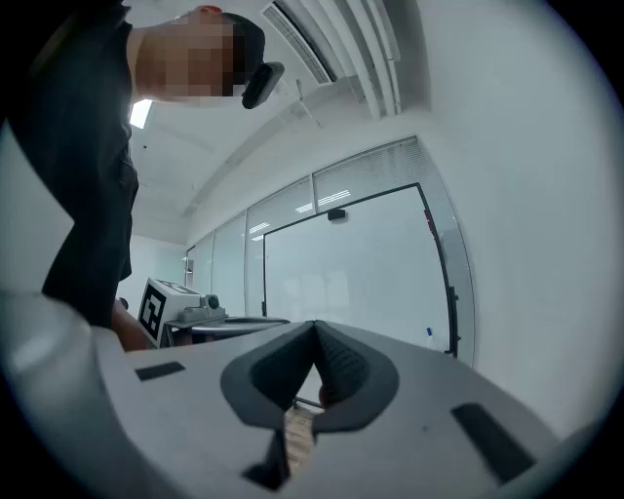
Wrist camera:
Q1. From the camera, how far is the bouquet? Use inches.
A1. not in this picture

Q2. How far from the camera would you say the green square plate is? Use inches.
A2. not visible

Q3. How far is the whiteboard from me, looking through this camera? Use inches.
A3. 35.0

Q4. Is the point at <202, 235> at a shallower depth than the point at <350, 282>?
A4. no

